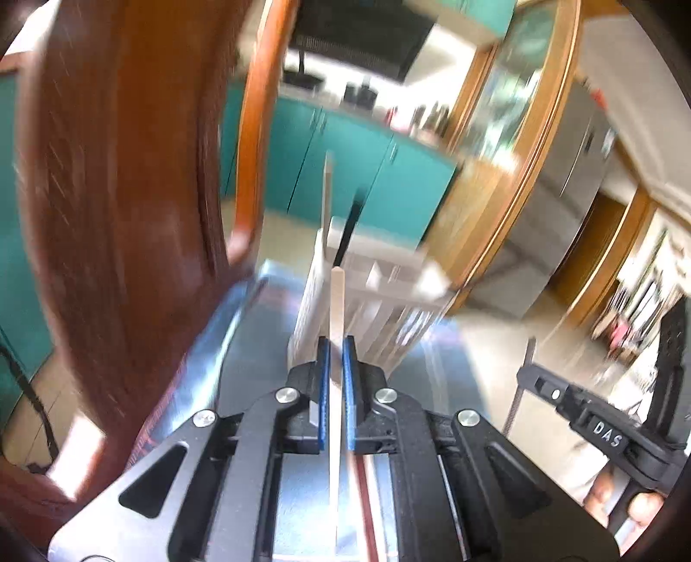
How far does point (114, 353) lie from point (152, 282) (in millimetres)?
57

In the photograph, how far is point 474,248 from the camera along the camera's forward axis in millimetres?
1059

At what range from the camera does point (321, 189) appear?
150.5 cm

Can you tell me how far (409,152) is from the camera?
4.391 ft

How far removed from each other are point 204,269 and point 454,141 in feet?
6.279

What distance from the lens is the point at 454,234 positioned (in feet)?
4.209

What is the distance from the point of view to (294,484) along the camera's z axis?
0.630ft

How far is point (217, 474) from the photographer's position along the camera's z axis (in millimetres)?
55

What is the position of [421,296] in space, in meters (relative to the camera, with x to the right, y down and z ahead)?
(0.085, 0.016, 0.247)

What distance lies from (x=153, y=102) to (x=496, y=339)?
6.045 feet

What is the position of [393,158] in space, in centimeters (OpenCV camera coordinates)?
(33.6, -68.5, 136.3)

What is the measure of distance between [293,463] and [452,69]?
232.8cm

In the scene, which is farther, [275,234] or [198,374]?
[275,234]

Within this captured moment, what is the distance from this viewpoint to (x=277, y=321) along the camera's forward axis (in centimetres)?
35.1

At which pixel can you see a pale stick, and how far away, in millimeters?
(337, 302), 133 millimeters

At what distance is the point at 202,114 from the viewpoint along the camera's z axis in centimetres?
15.4

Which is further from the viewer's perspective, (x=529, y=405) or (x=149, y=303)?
(x=529, y=405)

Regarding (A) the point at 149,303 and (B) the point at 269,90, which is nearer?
(A) the point at 149,303
